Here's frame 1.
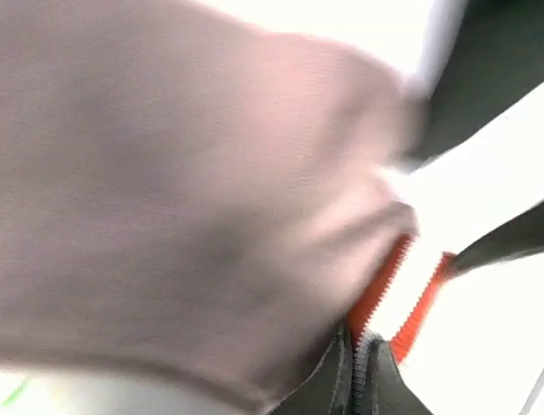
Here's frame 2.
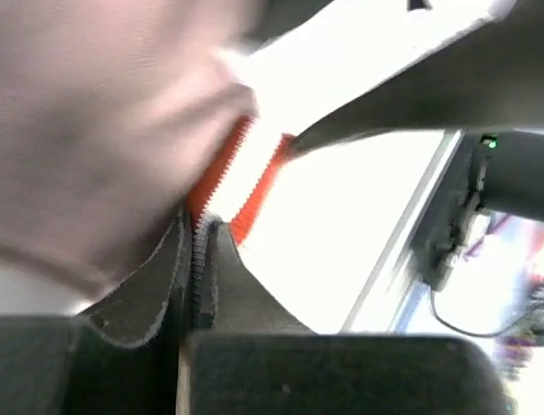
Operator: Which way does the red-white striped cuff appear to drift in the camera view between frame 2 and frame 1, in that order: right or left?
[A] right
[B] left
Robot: A
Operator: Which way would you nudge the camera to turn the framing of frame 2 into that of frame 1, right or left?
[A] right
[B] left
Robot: B
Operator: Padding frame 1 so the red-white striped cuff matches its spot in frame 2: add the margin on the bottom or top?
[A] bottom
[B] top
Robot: A
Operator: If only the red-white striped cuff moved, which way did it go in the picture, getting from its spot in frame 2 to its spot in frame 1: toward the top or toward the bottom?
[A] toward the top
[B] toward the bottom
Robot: B
